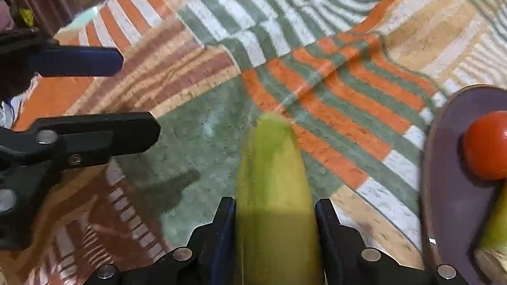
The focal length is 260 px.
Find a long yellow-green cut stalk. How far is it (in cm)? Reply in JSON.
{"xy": [280, 269], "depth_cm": 8.0}
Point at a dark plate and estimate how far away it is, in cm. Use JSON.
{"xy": [459, 201], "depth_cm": 11.8}
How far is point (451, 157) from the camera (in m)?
0.129
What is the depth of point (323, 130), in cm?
15.9
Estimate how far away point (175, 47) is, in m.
0.199
